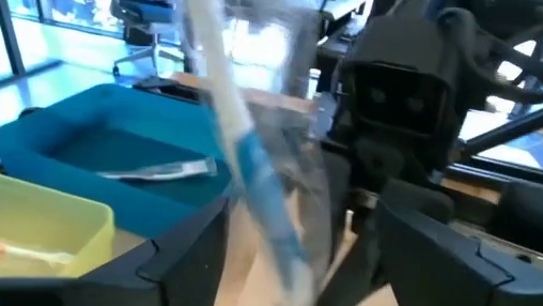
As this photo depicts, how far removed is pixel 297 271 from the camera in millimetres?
123

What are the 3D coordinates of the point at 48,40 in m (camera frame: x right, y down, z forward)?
(-2.125, -1.074, 3.250)

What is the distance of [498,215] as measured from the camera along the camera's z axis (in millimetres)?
157

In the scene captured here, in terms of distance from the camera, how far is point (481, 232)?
16.1 centimetres

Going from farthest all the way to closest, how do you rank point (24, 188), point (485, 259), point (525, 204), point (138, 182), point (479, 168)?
point (479, 168) → point (138, 182) → point (24, 188) → point (525, 204) → point (485, 259)

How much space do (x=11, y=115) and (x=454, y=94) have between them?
101.35 inches

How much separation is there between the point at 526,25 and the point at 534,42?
1.0 cm

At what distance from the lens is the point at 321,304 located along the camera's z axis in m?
0.137

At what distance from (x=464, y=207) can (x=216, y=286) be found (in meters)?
0.129

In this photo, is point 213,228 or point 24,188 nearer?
point 213,228

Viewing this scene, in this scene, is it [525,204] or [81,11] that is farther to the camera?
[81,11]

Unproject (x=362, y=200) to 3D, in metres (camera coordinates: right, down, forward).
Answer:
(0.050, 0.026, 0.189)

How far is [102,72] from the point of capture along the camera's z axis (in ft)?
9.250

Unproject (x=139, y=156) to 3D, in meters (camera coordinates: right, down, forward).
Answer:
(-0.179, 0.005, 0.467)

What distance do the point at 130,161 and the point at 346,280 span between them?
1.255 ft

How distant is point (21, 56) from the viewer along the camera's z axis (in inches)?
109.64

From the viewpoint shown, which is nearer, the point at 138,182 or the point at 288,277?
the point at 288,277

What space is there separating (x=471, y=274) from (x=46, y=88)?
292.7cm

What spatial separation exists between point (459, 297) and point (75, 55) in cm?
354.9

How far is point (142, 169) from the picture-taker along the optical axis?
0.429 m

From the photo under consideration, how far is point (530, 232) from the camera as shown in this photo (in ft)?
0.487

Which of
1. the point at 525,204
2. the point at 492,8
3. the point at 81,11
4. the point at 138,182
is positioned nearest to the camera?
the point at 525,204

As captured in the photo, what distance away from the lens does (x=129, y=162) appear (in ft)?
1.489
